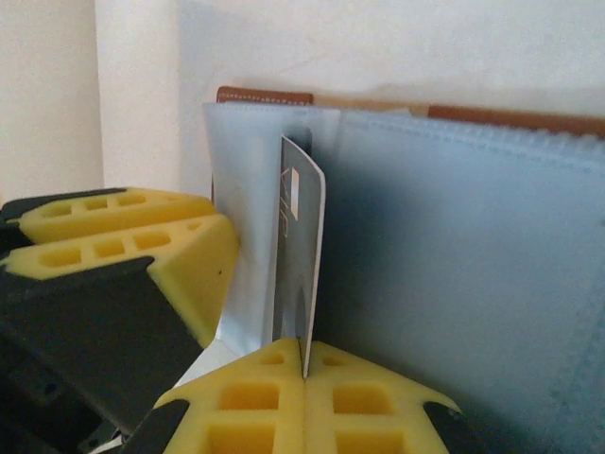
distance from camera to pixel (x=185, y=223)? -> 12.2 cm.
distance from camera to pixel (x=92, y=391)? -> 9.8 cm.
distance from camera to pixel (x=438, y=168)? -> 7.4 cm.
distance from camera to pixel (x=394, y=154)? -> 8.3 cm.
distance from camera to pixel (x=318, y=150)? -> 10.0 cm.
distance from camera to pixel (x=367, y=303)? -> 9.1 cm.
